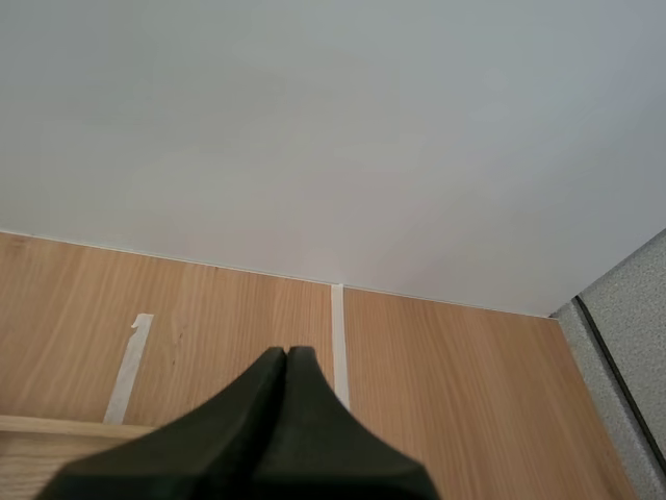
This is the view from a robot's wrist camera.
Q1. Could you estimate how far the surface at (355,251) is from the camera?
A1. About 36.6 cm.

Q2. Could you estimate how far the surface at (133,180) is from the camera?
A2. About 29.7 cm.

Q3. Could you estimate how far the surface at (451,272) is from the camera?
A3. About 39.6 cm.

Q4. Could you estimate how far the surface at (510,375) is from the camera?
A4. About 39.7 cm.

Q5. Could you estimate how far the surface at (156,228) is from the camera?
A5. About 33.6 cm.

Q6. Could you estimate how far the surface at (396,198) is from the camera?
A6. About 32.0 cm.

